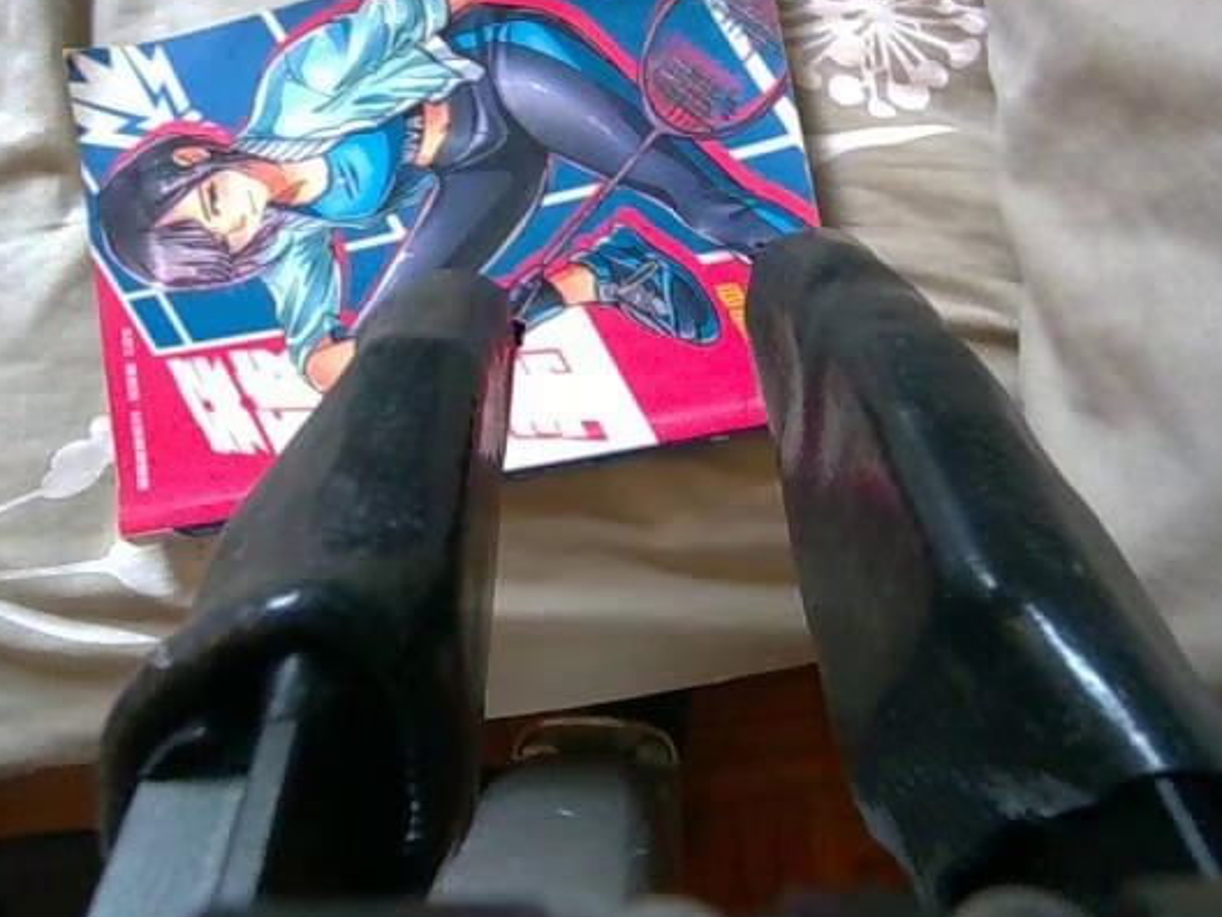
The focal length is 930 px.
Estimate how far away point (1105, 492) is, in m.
0.195
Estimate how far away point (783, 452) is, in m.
0.101
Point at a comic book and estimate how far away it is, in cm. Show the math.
Position in the image: (554, 109)
Opposite edges: (95, 267), (799, 140)
Size in pixels = sqrt((799 - 95)^2 + (267 - 140)^2) = 715 px
True size ≈ 20.1 cm
Depth = focal length * true size / size in pixels = 930 * 20.1 / 715 = 26.1 cm
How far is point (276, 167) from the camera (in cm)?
26.2
